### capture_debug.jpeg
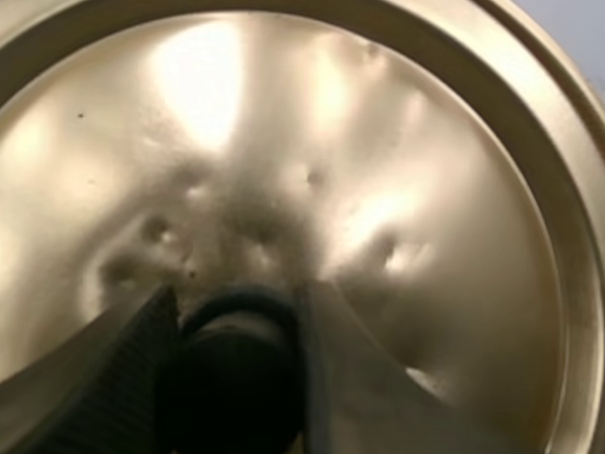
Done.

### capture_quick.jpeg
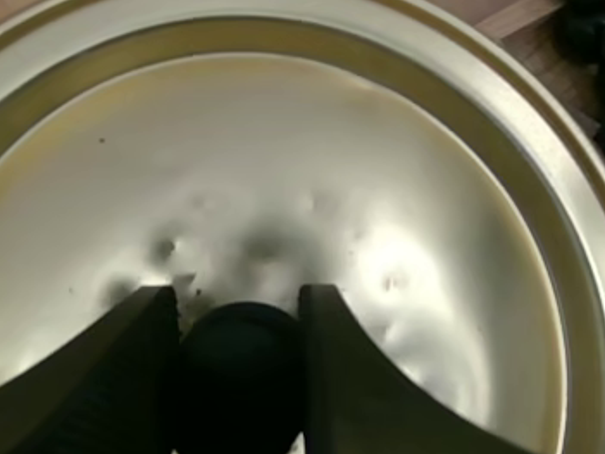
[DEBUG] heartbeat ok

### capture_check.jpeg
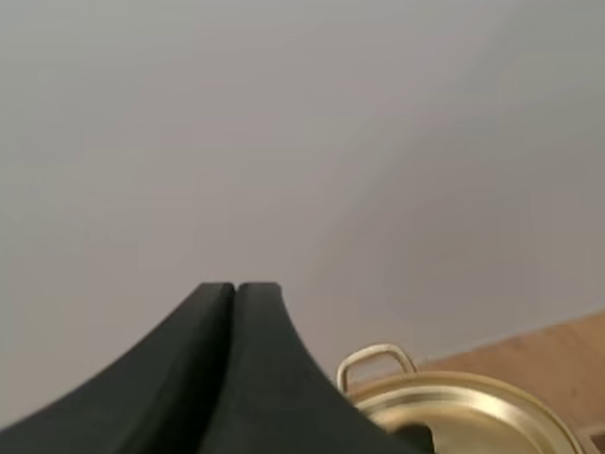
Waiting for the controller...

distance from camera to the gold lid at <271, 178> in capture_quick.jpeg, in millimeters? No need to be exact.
Approx. 145 mm.

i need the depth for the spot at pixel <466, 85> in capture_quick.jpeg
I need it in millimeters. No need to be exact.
Approx. 148 mm.

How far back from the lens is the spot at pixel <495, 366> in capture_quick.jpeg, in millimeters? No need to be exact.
Approx. 143 mm.

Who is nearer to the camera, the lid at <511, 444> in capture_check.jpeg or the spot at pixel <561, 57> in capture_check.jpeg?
The lid at <511, 444> in capture_check.jpeg.

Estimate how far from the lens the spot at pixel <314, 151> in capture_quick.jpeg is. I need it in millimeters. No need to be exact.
Approx. 147 mm.

